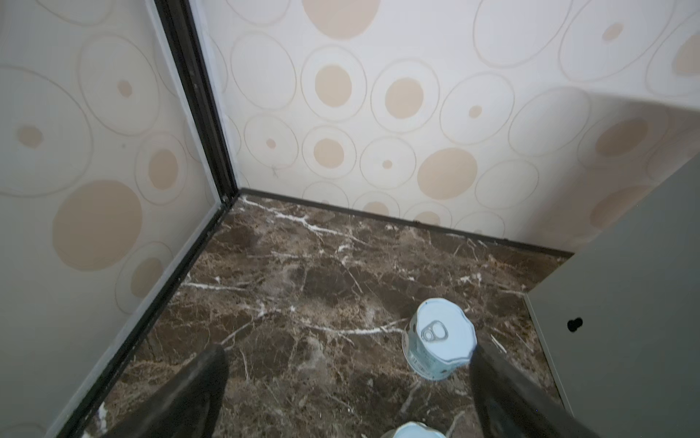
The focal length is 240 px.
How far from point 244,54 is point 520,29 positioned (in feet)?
1.245

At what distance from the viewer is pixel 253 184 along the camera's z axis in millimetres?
539

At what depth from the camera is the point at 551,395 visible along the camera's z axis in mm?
319

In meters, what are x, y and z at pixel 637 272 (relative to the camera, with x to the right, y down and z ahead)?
(0.306, 0.052, 0.258)

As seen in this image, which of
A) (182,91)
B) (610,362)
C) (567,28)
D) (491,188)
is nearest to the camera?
(610,362)

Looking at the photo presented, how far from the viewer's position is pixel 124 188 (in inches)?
12.61

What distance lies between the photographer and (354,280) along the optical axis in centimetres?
40.0

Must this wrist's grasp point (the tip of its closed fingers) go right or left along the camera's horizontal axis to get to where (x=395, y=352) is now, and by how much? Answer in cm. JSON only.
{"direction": "right", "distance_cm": 6.7}

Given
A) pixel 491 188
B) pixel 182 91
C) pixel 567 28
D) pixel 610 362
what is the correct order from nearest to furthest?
pixel 610 362 → pixel 567 28 → pixel 182 91 → pixel 491 188

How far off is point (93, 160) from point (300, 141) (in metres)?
0.278

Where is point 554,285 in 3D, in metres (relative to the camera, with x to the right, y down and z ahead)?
(0.302, 0.090, 0.356)

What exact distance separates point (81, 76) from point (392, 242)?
17.88 inches

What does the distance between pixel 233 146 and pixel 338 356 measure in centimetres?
40.3

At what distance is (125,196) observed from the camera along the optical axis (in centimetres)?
32.4

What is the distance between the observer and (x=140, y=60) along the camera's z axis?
0.313 metres

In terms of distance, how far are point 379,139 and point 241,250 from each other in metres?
0.297

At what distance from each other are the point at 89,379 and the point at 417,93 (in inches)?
22.58

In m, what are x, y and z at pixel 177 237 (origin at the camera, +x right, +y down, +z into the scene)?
(-0.298, 0.029, 0.432)

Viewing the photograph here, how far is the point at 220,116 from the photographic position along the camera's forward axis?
0.443m

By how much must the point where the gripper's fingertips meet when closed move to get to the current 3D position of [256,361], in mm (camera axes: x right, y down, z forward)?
(-113, 116, 215)

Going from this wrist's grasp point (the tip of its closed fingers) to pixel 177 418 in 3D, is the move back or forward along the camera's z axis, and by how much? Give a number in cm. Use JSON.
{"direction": "back", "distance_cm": 2.5}

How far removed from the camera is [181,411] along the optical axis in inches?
2.77

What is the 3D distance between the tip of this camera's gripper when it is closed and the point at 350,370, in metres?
0.255

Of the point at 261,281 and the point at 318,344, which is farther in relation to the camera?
the point at 261,281

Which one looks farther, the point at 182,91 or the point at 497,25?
the point at 182,91

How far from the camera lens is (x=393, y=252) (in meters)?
0.447

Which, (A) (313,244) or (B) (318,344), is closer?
(B) (318,344)
